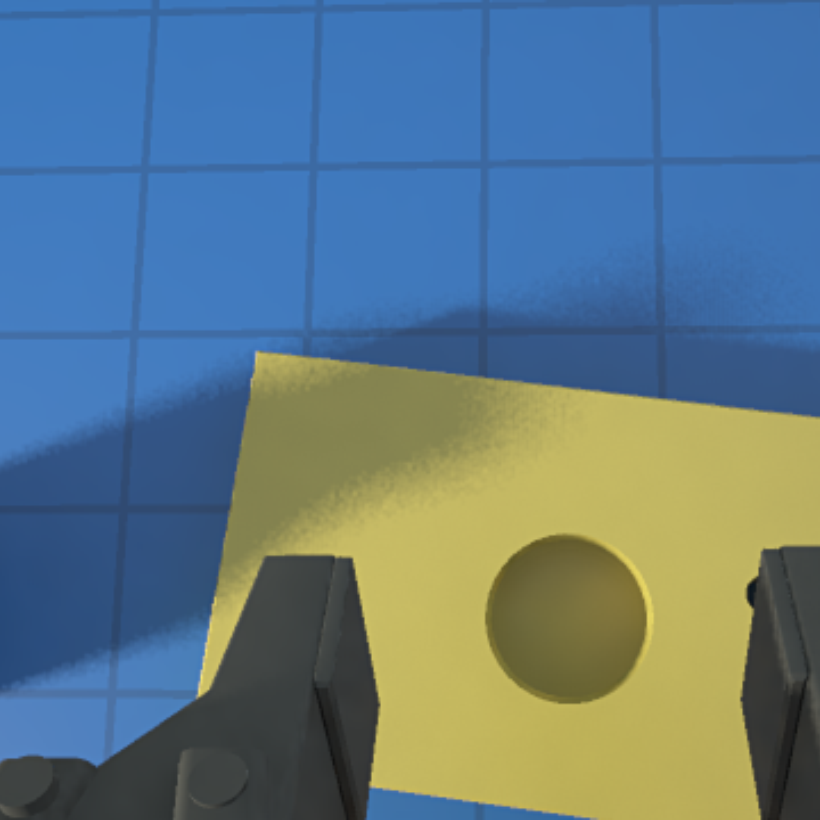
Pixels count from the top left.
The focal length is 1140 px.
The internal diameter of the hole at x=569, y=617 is 0.037 m.
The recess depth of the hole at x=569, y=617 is 0.021 m.
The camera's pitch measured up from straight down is 13 deg.
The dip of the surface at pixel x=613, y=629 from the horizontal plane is 0 deg.
